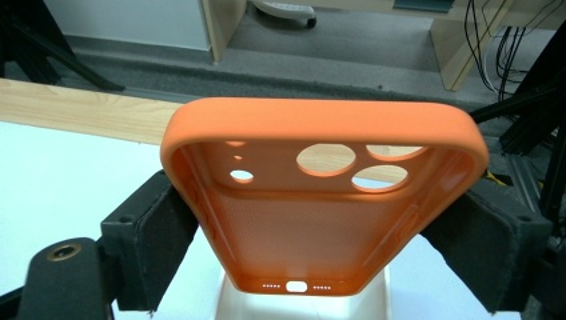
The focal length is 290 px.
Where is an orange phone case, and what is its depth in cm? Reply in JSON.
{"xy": [307, 228], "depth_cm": 10.6}
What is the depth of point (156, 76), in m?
1.47
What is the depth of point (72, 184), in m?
0.32
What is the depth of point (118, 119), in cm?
40.4
